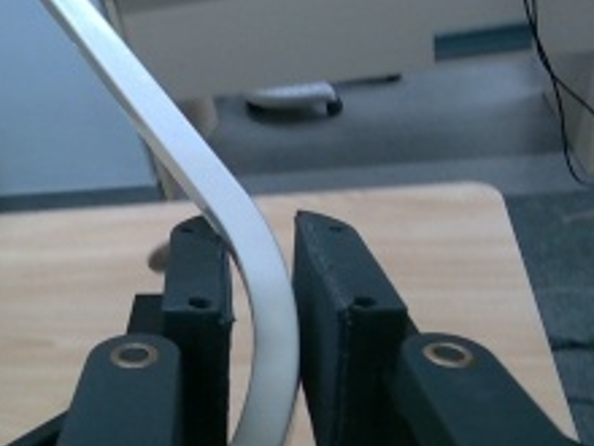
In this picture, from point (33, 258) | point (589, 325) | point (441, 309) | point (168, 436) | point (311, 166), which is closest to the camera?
point (168, 436)

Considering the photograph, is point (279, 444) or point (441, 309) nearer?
point (279, 444)

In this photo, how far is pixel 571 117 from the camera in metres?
1.545

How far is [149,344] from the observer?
7.1 centimetres

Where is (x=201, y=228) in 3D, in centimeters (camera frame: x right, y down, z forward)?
(-1.7, 0.1, 10.1)

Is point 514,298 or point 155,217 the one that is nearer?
point 514,298

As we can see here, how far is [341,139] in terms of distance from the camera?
1.926m

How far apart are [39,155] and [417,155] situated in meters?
1.142

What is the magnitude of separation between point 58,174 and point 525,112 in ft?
4.752

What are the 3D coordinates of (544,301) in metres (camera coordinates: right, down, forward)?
(0.488, 0.158, 1.262)

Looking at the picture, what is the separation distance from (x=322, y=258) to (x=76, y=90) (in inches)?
65.37

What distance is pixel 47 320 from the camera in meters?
0.418

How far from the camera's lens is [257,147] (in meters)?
1.974

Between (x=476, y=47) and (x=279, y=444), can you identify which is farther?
(x=476, y=47)

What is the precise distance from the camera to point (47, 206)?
1832 mm

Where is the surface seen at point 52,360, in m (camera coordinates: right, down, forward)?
(-0.167, 0.095, 0.381)

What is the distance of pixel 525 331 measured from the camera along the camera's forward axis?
35.6 cm

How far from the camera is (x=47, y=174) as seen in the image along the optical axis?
176.3 centimetres

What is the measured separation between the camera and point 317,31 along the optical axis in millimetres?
1434

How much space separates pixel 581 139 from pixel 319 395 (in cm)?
162.8

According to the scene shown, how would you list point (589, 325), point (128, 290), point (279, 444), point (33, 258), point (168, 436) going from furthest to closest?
point (589, 325)
point (33, 258)
point (128, 290)
point (279, 444)
point (168, 436)

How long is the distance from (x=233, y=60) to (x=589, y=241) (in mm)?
931

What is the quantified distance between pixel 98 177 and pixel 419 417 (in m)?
1.796
